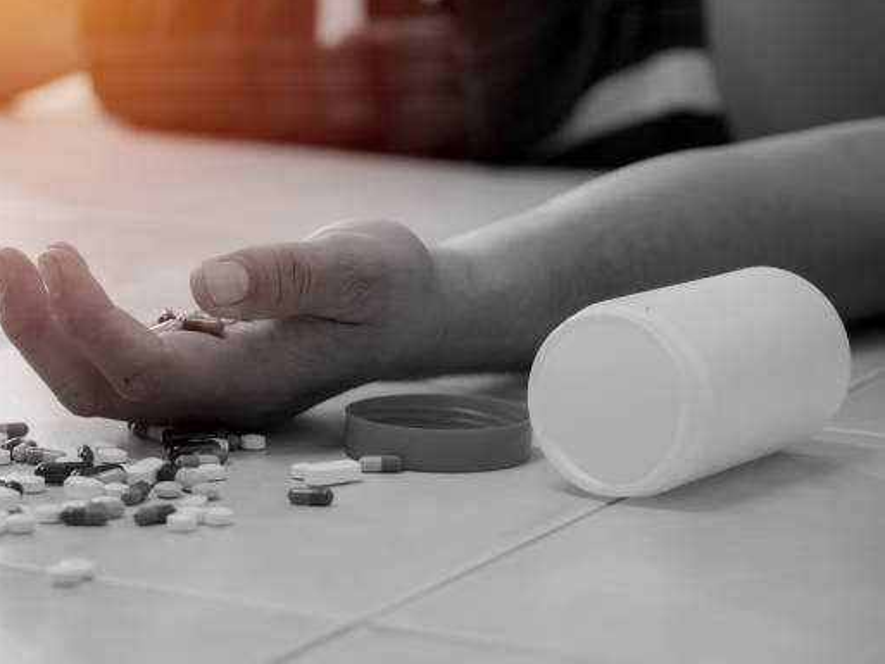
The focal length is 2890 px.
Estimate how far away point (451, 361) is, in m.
0.951
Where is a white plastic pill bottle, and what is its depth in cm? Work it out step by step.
Pixel: (687, 382)
Edge pixels: (535, 426), (846, 337)
Size in the image = sqrt((846 - 535)^2 + (426 - 337)^2) = 323 px
Real size ≈ 9.5 cm
Distance from the camera = focal length * real size / size in the image = 2890 * 9.5 / 323 = 85.0 cm
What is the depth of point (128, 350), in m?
0.860
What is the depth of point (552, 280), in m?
0.979
